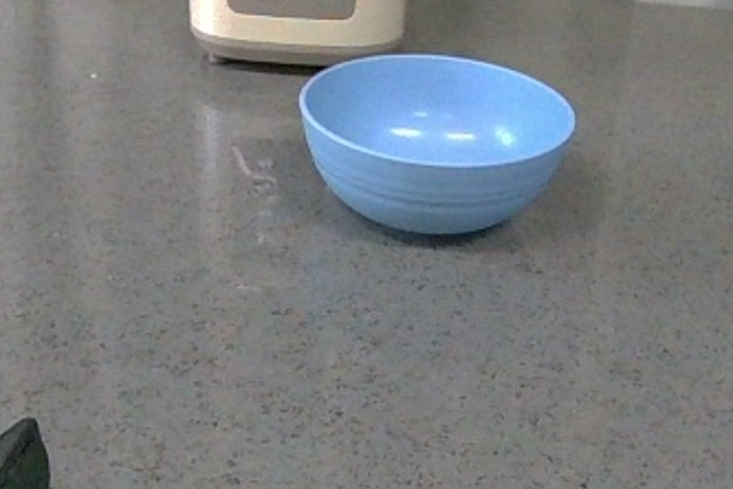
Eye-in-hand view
(1) What is the lateral distance, with direction, from the gripper tips to the blue bowl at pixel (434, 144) in cm?
Solution: 5.4 cm to the right or so.
(2) How far ahead of the fingertips, along the gripper's axis, is the blue bowl in cm?
Solution: I'd say 38.3 cm.
